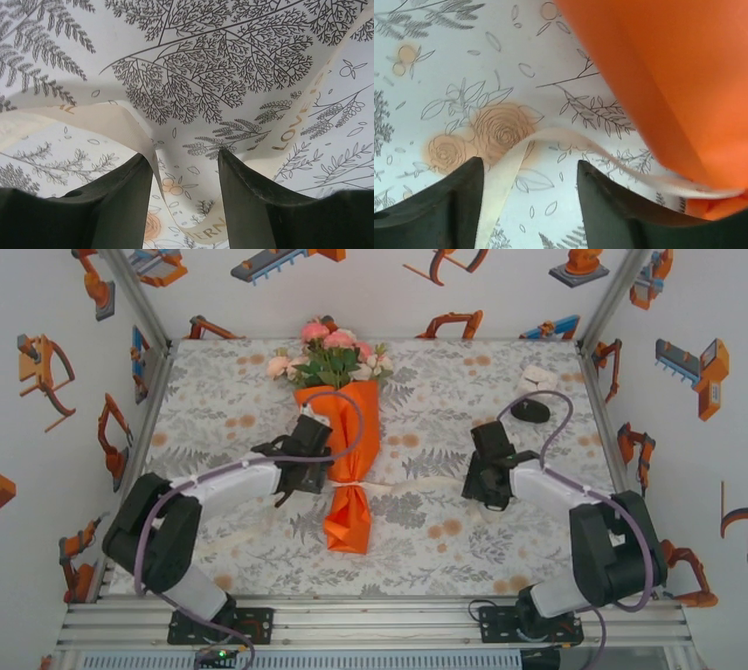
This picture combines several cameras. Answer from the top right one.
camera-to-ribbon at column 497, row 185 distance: 187 millimetres
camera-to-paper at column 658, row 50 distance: 84 millimetres
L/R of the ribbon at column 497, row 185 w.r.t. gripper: left
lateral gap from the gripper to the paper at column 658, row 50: right by 38 millimetres
